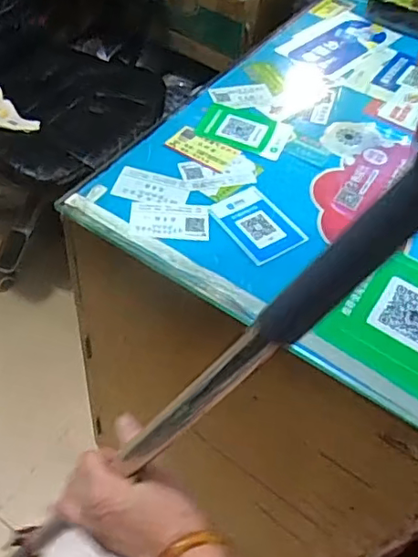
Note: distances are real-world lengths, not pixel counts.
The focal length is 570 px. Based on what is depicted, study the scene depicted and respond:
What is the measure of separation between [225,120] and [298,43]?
0.261m

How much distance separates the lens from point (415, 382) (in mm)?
559

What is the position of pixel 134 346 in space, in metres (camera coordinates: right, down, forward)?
(-0.109, 0.098, 0.828)

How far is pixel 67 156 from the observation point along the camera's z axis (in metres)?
1.287

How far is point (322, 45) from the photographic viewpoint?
928mm

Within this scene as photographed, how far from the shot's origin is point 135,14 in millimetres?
1559

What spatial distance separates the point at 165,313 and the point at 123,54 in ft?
3.629

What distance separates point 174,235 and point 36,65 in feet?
3.660

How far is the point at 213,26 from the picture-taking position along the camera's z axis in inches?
58.36

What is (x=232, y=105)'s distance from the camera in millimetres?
812

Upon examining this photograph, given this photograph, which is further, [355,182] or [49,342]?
[49,342]

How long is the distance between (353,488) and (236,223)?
33.4 cm

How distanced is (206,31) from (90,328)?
1.018m

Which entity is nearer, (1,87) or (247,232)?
(247,232)

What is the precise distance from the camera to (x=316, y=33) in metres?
0.959

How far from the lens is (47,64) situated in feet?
4.944

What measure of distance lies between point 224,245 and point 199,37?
1083 millimetres

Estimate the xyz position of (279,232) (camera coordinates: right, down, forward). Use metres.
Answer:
(0.080, -0.053, 0.654)

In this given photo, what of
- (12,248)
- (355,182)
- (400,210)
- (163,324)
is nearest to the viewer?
(400,210)

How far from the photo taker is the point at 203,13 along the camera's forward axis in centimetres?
145.9

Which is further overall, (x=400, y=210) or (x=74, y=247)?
(x=74, y=247)

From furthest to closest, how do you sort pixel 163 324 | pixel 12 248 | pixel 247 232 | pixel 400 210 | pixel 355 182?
pixel 12 248, pixel 163 324, pixel 355 182, pixel 247 232, pixel 400 210

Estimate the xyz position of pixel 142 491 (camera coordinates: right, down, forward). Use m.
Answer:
(-0.050, 0.158, 0.437)
